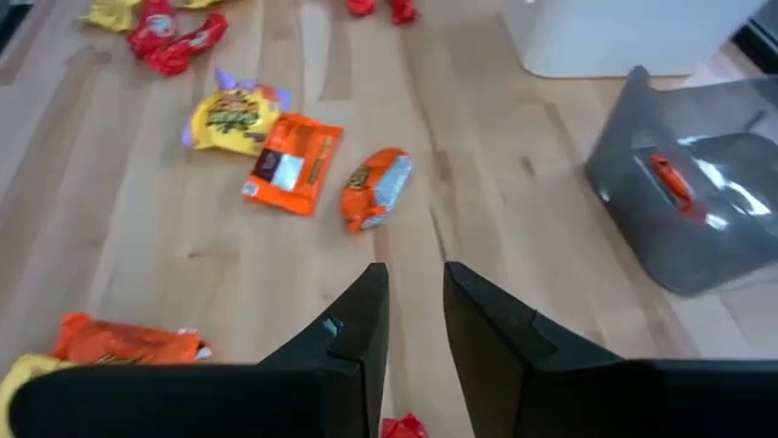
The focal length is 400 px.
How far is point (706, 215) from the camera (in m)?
0.208
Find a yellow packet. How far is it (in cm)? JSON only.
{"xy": [33, 364], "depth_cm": 20.0}
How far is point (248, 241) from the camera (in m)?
0.263
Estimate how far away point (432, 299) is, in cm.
24.6
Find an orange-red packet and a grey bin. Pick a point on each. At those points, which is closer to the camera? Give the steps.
Orange-red packet: at (285, 181), depth ≈ 27.5 cm
Grey bin: at (703, 243), depth ≈ 21.5 cm
Compare the depths: 21.5 < 27.5
Closer: grey bin
